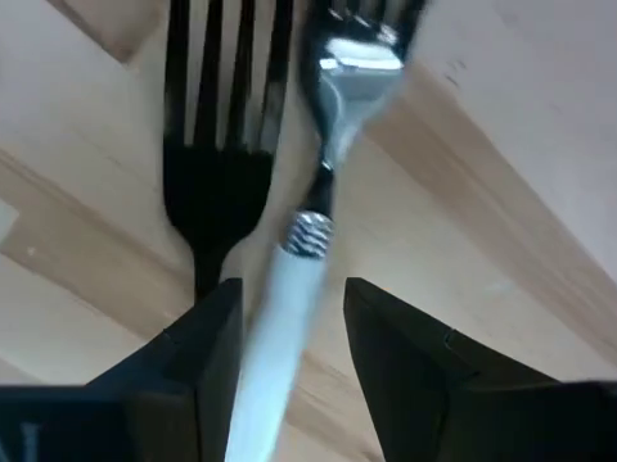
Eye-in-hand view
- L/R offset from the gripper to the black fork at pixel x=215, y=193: Left: 2.2cm.
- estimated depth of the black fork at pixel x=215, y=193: 10.2cm.
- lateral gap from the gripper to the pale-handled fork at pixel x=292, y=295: Left: 0.3cm.
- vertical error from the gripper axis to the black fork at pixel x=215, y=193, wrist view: Up: 2.8cm.
